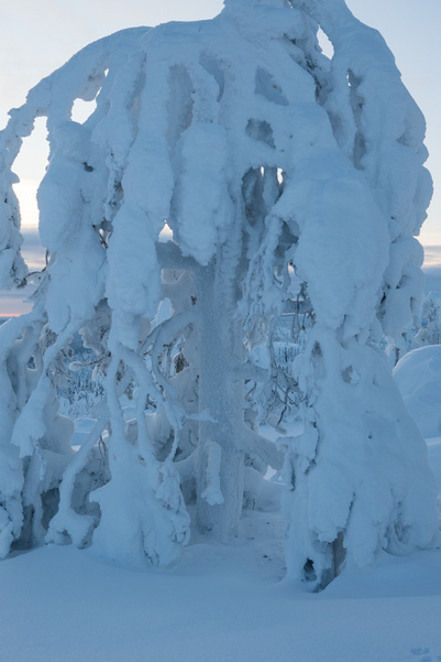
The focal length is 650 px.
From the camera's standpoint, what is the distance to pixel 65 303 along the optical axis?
7554mm

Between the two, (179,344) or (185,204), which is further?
(179,344)

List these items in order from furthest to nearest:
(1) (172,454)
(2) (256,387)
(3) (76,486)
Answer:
(2) (256,387), (3) (76,486), (1) (172,454)

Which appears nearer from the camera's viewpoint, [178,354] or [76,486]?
[76,486]

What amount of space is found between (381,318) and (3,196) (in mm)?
4698

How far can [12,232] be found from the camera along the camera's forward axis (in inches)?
321

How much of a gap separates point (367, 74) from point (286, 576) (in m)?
5.30

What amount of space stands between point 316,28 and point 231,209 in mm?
2626

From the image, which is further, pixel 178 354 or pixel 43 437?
pixel 178 354

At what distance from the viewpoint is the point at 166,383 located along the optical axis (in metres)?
7.30

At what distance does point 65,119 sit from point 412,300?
4470mm

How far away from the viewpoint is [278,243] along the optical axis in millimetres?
7421

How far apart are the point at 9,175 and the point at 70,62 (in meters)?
1.49

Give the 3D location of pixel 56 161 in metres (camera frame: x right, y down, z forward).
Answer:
(-1.84, -1.87, 7.52)

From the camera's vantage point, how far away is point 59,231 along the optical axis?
734 centimetres

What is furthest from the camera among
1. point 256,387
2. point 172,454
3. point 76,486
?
point 256,387

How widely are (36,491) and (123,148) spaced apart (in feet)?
13.2

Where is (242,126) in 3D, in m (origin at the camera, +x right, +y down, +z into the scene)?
(0.24, -2.20, 7.36)

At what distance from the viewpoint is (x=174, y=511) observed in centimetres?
670

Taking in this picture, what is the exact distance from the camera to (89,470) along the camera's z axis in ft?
26.0

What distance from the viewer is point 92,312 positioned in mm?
7488

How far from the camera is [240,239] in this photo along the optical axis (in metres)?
7.63

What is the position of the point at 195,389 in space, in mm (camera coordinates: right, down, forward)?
(-364, 846, 9311)
